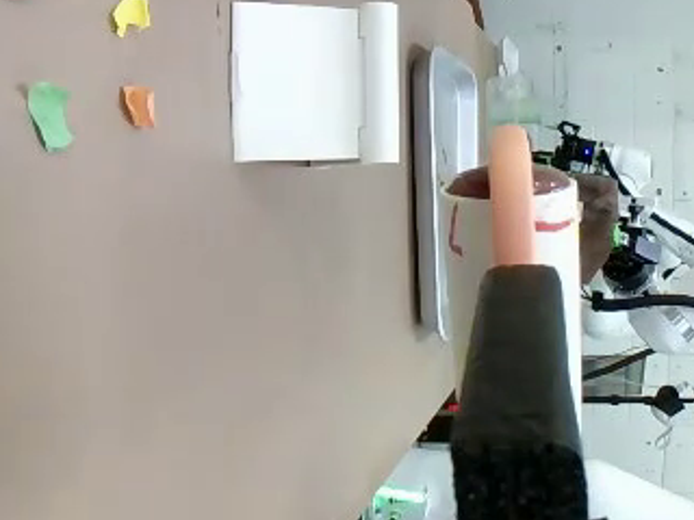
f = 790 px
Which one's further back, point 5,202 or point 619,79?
Point 619,79.

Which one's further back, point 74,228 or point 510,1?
Point 510,1.

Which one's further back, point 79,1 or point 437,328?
Point 437,328.

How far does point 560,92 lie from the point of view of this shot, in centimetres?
385.5 cm.

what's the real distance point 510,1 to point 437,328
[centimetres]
335.9 cm.

